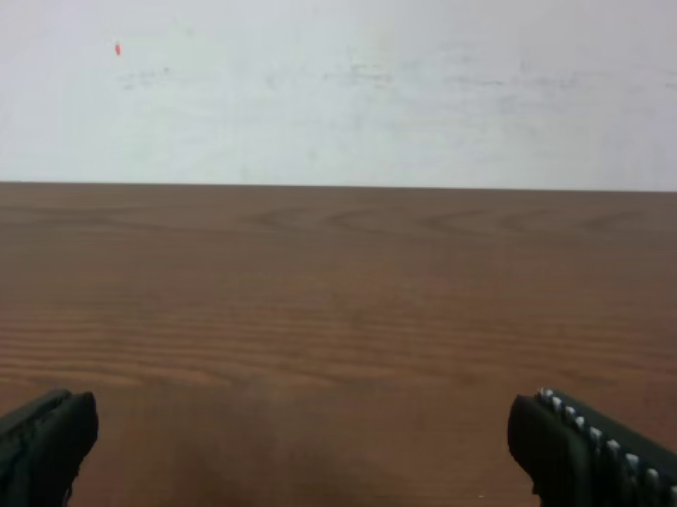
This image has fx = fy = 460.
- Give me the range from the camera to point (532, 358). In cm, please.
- Approximately 36.0 cm.
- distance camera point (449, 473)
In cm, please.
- The camera is 27.0 cm from point (449, 473).
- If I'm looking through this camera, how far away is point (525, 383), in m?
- 0.336 m or so.
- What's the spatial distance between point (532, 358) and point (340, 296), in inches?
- I'd say 6.3 in.
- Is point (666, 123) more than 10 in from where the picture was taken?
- yes
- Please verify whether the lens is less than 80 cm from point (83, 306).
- yes
